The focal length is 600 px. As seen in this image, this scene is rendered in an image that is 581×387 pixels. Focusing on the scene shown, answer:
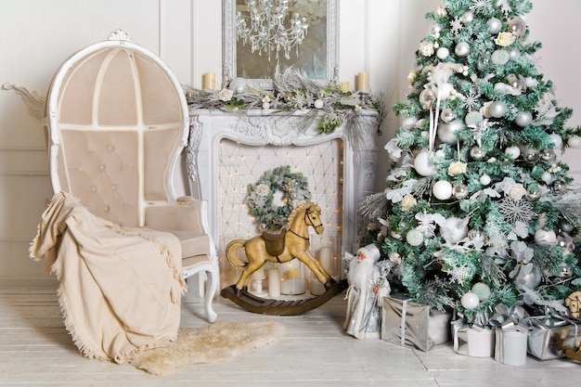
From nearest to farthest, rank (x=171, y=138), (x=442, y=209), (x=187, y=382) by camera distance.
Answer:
(x=187, y=382)
(x=442, y=209)
(x=171, y=138)

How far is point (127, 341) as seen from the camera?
291 cm

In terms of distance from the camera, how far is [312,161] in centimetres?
427

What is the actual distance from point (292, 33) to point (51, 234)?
2149mm

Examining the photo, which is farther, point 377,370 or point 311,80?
point 311,80

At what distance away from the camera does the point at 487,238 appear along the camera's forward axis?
296cm

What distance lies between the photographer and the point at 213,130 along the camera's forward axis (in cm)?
403

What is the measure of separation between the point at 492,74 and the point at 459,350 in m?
1.39

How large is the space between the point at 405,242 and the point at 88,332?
1658mm

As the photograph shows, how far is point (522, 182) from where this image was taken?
2963 mm

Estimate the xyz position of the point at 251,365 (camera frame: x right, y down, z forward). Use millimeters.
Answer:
(-185, 805, 2812)

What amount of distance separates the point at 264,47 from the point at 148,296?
2.03 m

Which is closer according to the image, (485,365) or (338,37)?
(485,365)

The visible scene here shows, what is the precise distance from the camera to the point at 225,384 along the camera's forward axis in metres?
2.59

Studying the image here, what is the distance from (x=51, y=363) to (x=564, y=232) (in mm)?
2577

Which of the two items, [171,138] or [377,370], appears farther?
[171,138]

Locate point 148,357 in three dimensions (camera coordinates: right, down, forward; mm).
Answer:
(-671, 774, 2824)

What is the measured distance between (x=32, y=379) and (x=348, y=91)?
257 cm

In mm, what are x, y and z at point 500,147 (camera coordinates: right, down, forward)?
(1066, -235, 3041)

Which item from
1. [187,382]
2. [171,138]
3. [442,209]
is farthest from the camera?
[171,138]

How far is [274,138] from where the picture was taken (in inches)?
160

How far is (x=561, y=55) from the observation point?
3.88 meters

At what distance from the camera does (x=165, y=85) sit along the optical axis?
3762mm
